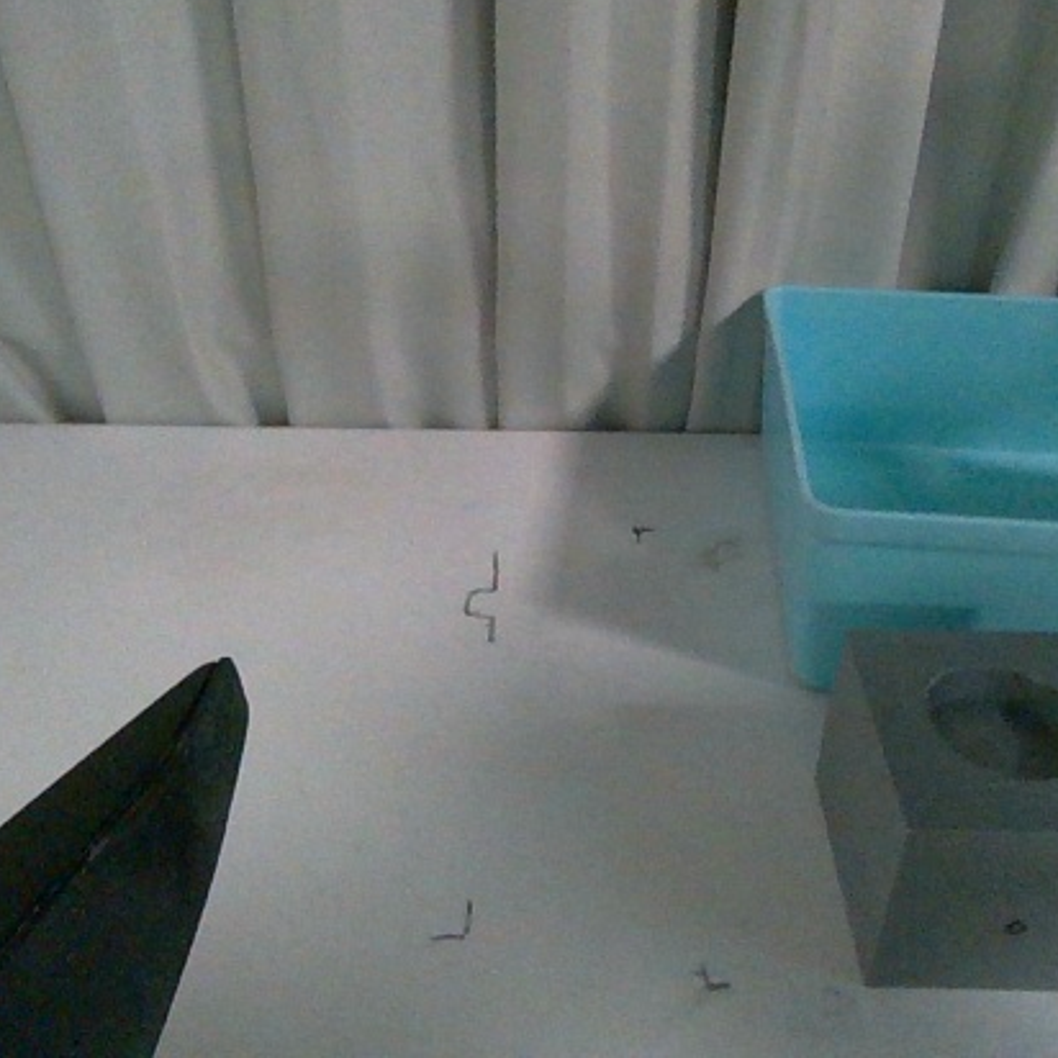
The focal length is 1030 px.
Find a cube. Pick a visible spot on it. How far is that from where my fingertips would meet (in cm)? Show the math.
Where the fingertips would meet: at (636, 673), depth: about 10.2 cm
Cube: at (977, 884), depth: about 31.2 cm
Forward = object depth - fingertip depth = 31.2 - 10.2 = 21.0 cm
Right of the fingertips: about 12.3 cm
Down from the fingertips: about 11.0 cm
Distance = sqrt(forward^2 + right^2 + down^2) = sqrt(21.0^2 + 12.3^2 + 11.0^2) = 26.7 cm
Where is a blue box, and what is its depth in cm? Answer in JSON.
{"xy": [961, 442], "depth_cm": 62.9}
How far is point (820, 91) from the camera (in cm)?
52.1
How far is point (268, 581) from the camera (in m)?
0.53
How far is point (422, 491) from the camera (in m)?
0.60
